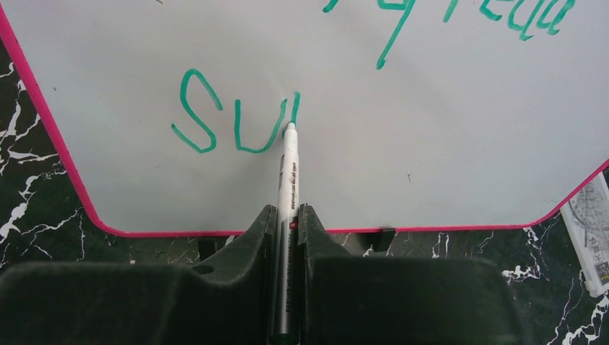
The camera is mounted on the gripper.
(1) Determine whether pixel [454, 37] is located at a distance greater than 30 cm from the camera.
Solution: No.
(2) From the camera's point of view, is pixel [416, 150] more than 54 cm away?
Solution: No.
(3) Seen from the camera, which is farther off, pixel [465, 108] or pixel [3, 163]? Tell me briefly.
Solution: My answer is pixel [3, 163].
